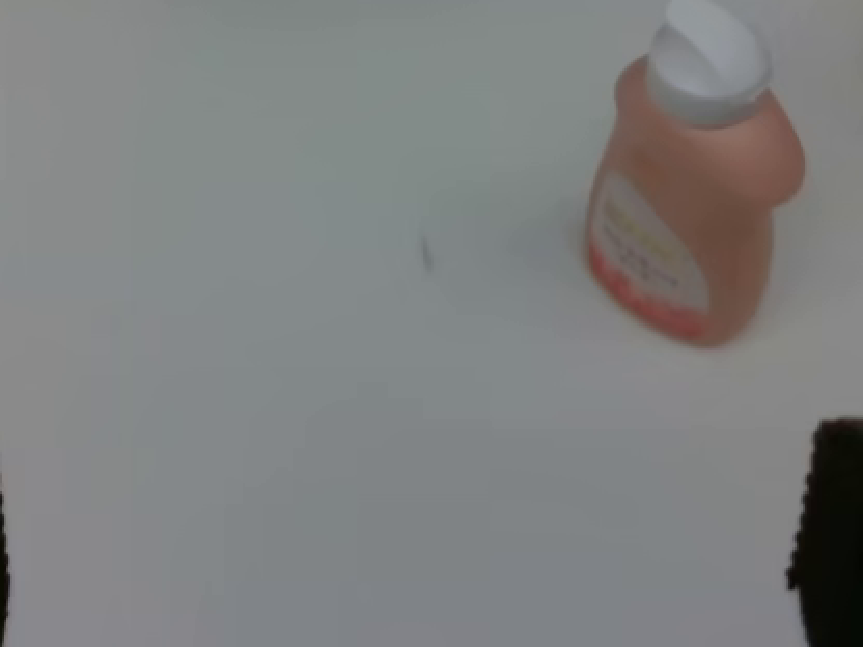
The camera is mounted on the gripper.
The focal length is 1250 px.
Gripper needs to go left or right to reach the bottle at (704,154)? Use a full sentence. Relative to the gripper, the bottle at (704,154) is on the right.
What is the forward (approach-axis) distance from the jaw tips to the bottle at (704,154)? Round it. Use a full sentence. In the gripper's forward direction, the gap from the tips to the bottle at (704,154) measures 18 centimetres.
